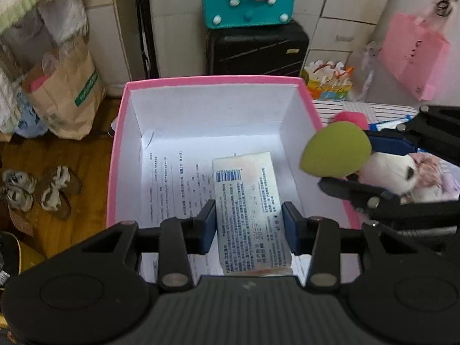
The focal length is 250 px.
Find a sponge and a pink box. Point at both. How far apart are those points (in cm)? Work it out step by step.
Sponge: at (335, 155), depth ≈ 16.4 cm
Pink box: at (115, 156), depth ≈ 20.4 cm
Offset in the image plane ≈ 17.7 cm
Depth offset = 20.4 - 16.4 = 4.0 cm
Total distance = √(offset in the image plane² + depth offset²) = √(17.7² + 4.0²) = 18.1 cm
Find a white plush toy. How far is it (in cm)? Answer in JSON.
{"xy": [390, 173], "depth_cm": 29.7}
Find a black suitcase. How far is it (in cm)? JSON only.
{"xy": [257, 49], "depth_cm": 81.2}
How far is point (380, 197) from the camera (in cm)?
13.8
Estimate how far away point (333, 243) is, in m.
0.084
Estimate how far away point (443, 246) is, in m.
0.094
